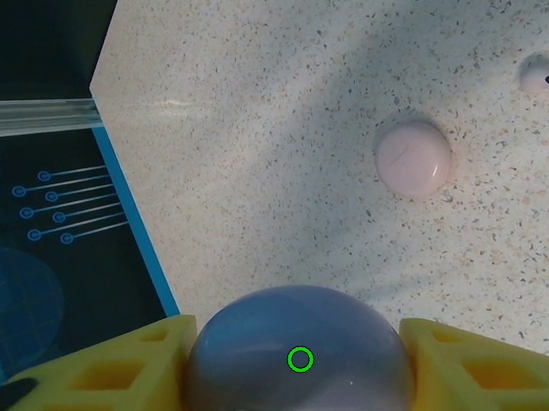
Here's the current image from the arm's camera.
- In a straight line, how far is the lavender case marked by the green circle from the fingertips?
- 20 mm.
